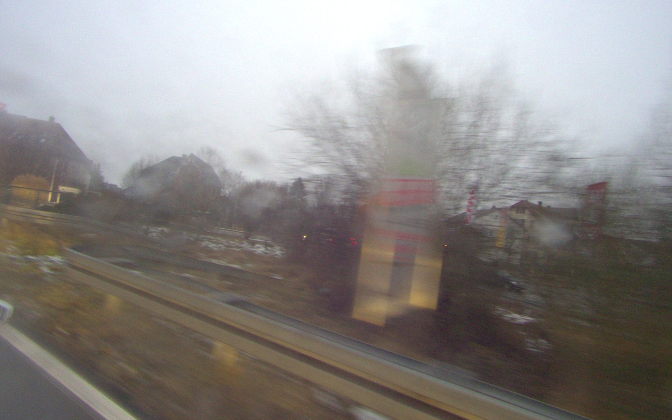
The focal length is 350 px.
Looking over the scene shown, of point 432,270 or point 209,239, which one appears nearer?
point 432,270

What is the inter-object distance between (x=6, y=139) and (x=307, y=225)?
12.0 m

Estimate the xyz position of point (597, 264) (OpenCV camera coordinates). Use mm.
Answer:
(2084, 348, 2762)

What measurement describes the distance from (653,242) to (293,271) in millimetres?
8084

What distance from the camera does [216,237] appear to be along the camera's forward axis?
2156 cm

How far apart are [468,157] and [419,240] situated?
3.57 m

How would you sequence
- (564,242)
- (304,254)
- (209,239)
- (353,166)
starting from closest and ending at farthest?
(564,242), (304,254), (353,166), (209,239)

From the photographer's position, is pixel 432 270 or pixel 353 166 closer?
pixel 432 270

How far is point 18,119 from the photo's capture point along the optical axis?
39.2 feet

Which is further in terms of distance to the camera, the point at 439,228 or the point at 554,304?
the point at 439,228

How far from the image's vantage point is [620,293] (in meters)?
3.08

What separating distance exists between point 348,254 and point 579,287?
4273mm

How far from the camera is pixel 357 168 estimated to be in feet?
23.7

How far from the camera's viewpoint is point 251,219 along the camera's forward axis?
84.6ft

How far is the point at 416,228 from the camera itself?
11.9 feet

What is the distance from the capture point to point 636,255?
3067 millimetres

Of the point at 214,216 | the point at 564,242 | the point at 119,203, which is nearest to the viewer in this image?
the point at 564,242

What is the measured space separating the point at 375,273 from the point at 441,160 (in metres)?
4.30

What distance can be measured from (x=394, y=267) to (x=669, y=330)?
2155 mm

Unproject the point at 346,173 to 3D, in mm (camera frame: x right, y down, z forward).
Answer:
(180, -917, 7105)

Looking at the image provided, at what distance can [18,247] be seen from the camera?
7313 millimetres

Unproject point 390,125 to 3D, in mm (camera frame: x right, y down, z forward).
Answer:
(431, -730, 2796)

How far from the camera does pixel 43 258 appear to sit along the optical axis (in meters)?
7.31
